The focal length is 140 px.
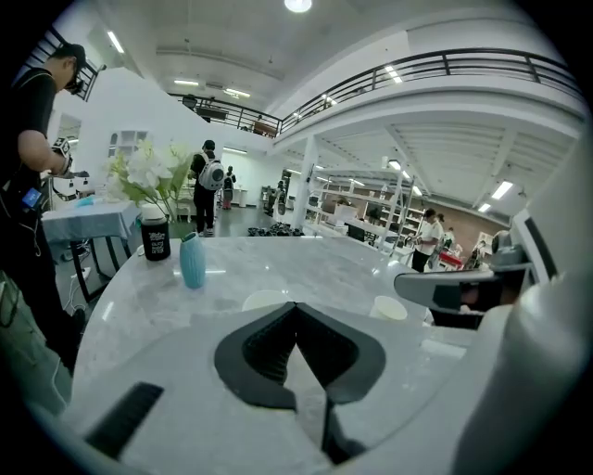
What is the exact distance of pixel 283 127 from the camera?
405.0 cm

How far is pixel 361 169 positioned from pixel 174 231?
3350mm

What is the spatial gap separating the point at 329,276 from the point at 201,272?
14.71 inches

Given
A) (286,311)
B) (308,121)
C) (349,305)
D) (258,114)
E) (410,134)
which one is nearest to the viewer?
(286,311)

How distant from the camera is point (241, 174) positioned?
4.675m

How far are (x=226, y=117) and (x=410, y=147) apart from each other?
17.238 feet

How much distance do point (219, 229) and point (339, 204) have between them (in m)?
2.395

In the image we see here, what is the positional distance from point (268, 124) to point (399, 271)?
5645mm

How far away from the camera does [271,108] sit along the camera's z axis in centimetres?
395.4

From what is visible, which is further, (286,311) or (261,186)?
(261,186)

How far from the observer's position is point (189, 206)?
255.3cm

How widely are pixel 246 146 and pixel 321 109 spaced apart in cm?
263.5

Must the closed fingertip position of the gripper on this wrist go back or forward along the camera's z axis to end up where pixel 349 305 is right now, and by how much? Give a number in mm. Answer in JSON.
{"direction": "forward", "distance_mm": 216}

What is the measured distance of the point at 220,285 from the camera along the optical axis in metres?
0.306

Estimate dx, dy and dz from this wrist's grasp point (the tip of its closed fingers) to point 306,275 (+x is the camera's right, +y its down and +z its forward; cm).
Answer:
(2.1, 7.8, 32.5)

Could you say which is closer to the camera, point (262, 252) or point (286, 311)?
point (286, 311)

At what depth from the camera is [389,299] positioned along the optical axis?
255 mm

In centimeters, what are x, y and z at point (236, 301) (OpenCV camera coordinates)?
(-13.0, 14.7, 27.1)

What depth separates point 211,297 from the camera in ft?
0.863

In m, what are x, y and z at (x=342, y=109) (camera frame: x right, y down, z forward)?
(0.807, -2.209, 1.946)

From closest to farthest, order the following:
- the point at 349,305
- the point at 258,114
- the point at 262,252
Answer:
the point at 349,305, the point at 262,252, the point at 258,114

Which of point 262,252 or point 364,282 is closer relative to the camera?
point 364,282

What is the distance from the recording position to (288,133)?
3.604 meters

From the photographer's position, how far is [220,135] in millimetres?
2695

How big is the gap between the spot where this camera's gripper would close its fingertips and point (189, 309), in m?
0.260

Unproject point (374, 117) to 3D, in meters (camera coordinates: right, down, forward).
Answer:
(1.153, -1.730, 1.559)

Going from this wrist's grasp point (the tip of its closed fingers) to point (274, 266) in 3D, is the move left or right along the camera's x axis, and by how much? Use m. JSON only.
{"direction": "left", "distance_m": 0.080}
